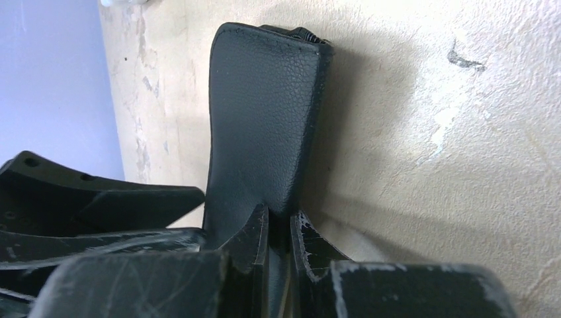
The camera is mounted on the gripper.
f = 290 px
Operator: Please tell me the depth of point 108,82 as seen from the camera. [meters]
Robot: approximately 0.616 meters
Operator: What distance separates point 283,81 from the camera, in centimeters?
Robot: approximately 11.5 centimeters
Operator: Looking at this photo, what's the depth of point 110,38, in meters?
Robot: approximately 0.521 meters
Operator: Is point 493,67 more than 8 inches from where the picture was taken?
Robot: no
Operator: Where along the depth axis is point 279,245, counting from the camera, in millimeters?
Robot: approximately 90 millimeters
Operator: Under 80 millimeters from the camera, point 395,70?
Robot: no
